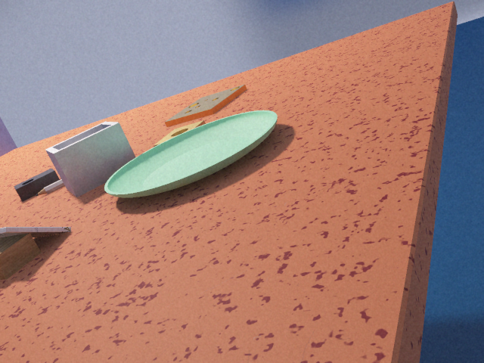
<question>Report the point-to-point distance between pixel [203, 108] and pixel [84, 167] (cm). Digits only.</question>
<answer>26.8</answer>
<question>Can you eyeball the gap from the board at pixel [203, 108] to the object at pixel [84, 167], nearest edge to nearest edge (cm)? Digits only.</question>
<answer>14.7</answer>
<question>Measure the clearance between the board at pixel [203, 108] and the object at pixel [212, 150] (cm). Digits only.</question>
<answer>15.7</answer>
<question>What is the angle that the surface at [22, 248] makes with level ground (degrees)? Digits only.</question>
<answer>90</answer>
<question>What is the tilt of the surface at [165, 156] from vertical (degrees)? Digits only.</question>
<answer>71</answer>
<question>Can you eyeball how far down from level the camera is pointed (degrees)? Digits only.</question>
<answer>18</answer>
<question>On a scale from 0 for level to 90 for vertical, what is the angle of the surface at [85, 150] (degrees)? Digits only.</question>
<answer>90</answer>
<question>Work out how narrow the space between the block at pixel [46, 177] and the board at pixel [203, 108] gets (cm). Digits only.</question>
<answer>20.5</answer>
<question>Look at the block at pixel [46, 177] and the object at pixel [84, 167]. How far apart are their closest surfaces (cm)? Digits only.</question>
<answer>7.3</answer>
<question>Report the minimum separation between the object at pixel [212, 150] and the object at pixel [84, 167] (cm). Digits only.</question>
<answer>3.5</answer>
